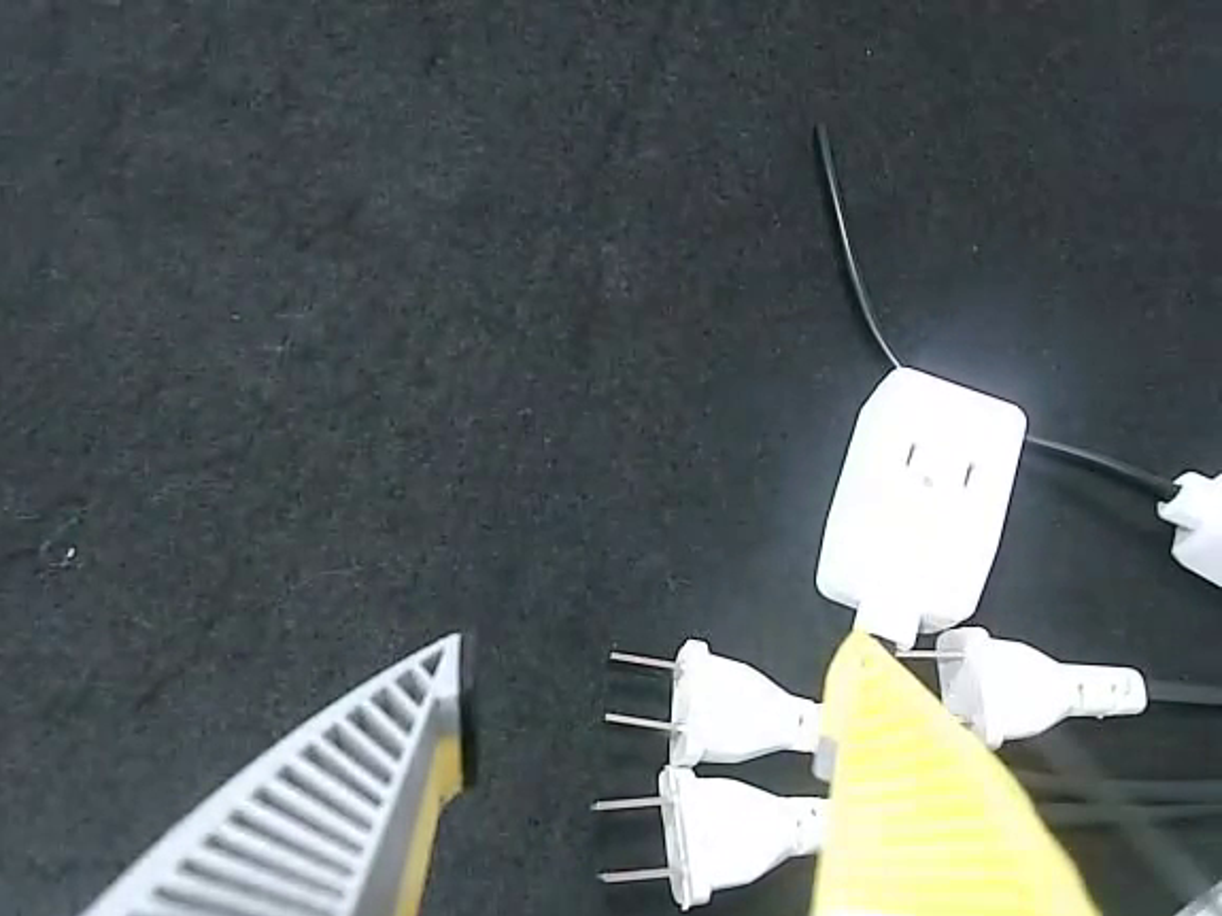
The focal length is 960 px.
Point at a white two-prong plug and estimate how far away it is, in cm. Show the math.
Position in the image: (1012, 691)
Edges: (1007, 738), (1032, 646)
Size in pixels = sqrt((1032 - 1007)**2 + (738 - 646)**2) = 95 px
Physical size ~ 1.9 cm
Depth = focal length * physical size / size in pixels = 960 * 1.9 / 95 = 19.2 cm
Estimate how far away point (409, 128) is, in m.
0.237
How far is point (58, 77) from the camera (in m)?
0.239
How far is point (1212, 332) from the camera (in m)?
0.226
